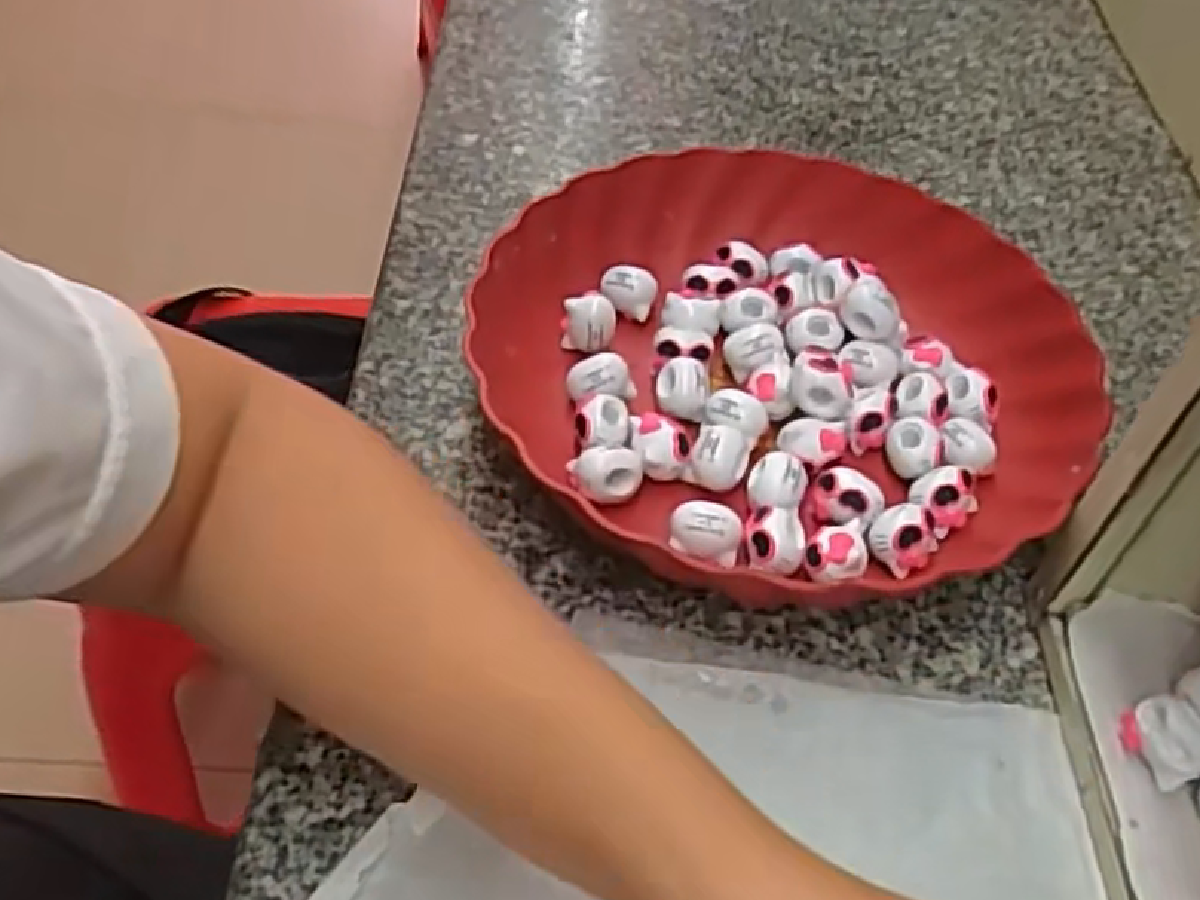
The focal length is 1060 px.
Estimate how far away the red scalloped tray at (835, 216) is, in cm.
43.8
